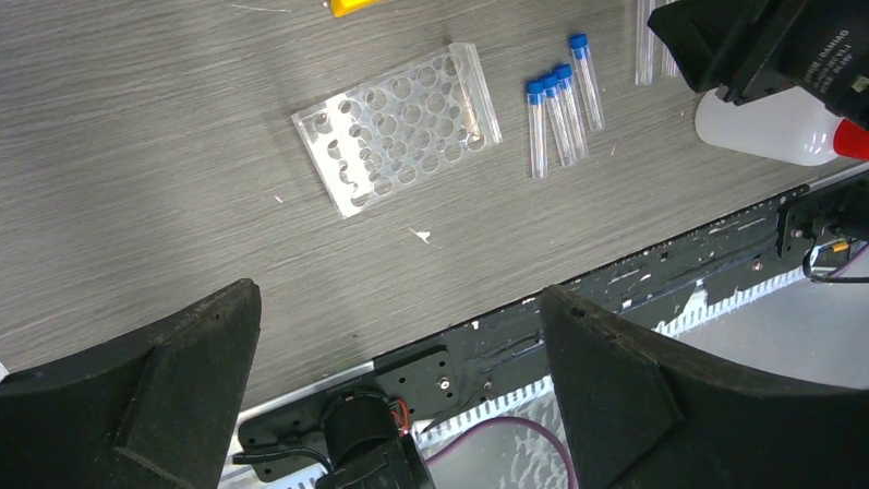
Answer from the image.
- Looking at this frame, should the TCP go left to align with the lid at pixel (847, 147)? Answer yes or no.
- no
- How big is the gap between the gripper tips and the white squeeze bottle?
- around 0.383 meters
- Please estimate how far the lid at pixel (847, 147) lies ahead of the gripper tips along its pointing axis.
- around 0.181 meters
